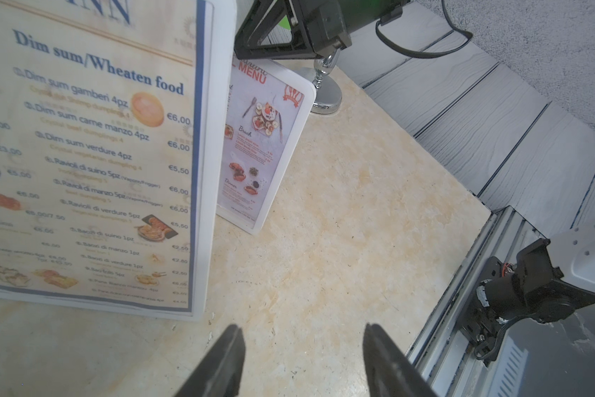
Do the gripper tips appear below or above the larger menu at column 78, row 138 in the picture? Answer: Below
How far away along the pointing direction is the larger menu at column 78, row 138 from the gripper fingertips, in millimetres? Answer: 87 mm
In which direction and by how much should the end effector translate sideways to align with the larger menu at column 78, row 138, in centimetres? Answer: Left 13.9 cm
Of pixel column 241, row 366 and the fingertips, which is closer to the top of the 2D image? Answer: The fingertips
